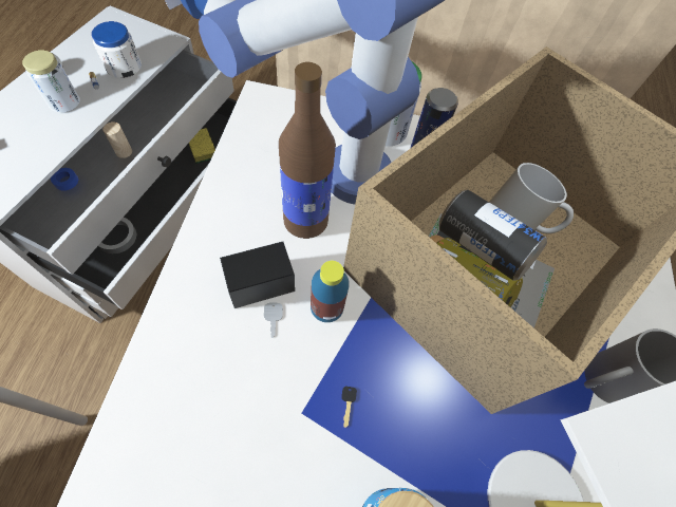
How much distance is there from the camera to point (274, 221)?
744mm

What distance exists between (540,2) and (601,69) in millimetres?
221

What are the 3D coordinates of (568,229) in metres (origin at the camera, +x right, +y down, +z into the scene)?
(0.404, -0.042, 0.775)

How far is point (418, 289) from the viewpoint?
0.558 meters

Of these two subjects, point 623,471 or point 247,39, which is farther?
point 247,39

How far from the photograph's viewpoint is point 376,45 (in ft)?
1.715

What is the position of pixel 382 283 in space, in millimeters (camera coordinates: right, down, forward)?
(64, 43, 627)

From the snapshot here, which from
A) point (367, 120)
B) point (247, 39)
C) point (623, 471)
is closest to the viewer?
point (623, 471)

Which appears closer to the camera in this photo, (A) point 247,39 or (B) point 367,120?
(B) point 367,120

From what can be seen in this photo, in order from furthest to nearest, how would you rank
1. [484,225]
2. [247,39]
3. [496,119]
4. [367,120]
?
[496,119] → [247,39] → [367,120] → [484,225]

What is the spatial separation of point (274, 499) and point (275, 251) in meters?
0.322

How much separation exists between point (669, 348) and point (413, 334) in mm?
334

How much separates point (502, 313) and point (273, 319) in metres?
0.337

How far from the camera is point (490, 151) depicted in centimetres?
82.9

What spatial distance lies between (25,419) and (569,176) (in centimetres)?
150.1

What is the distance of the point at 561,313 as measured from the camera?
0.698 meters

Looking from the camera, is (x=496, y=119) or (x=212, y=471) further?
(x=496, y=119)

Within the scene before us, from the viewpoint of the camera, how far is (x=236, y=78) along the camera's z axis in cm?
195.8

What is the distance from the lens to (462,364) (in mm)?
595

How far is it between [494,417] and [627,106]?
1.552 feet

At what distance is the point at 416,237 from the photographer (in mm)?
490

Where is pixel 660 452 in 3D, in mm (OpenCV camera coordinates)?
(229, 141, 315)

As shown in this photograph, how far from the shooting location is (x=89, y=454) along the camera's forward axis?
56.1cm
